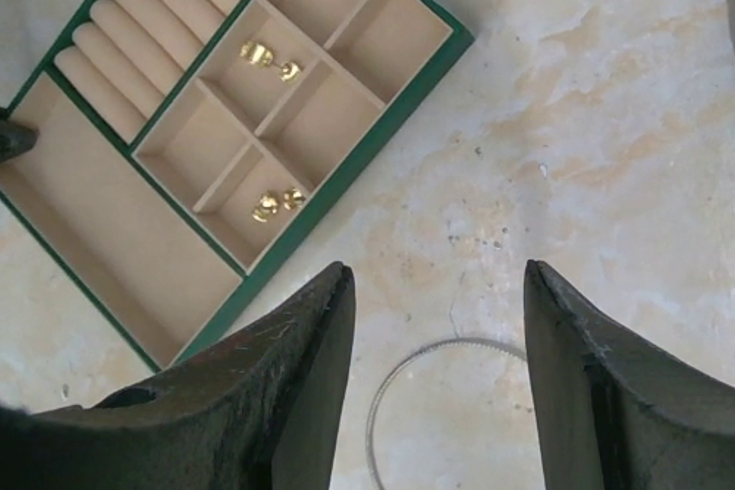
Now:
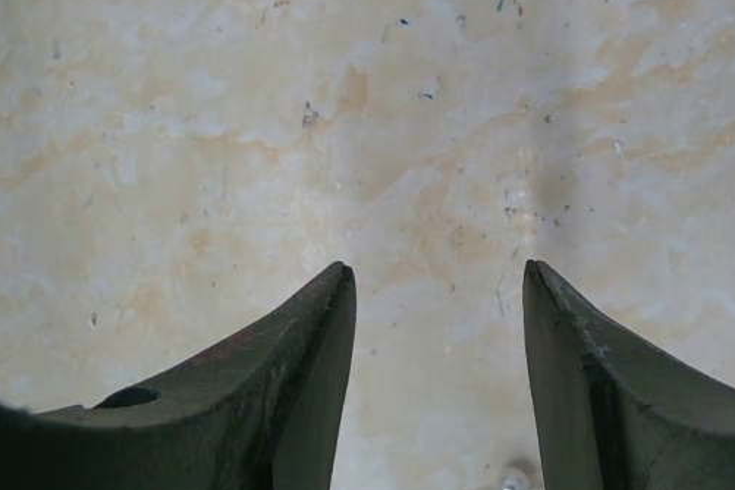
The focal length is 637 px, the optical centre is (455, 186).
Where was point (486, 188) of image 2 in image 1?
[429, 220]
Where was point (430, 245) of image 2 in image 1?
[384, 279]
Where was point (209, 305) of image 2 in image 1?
hidden
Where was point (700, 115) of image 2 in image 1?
[612, 132]
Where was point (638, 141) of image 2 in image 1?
[561, 162]
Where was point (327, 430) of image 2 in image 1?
on the gripper
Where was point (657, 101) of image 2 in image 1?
[574, 124]
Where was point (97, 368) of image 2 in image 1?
hidden
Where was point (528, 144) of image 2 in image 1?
[463, 175]
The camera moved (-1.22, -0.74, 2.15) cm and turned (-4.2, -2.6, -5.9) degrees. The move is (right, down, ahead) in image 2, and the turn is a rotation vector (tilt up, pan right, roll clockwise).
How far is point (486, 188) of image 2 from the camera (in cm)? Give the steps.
In image 1: (429, 220)
Lens distortion: small
Without the rotation = (429, 220) rotated by (4.2, 2.6, 5.9) degrees = (457, 172)
Disparity in x = 457 - 486 = -29 px
Pixels from centre = 457 - 455 = 2 px
Depth = (focal length * move right - pixels from centre * move ahead) / disparity = (637 * (-1.22) - 2 * 2.15) / (-29) = (-777.14 - 4.3) / (-29) = -781.44 / (-29) = 26.9 cm
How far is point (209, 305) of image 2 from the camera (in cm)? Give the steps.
In image 1: hidden, so can't triangulate
Depth by eye ~ 31.8 cm
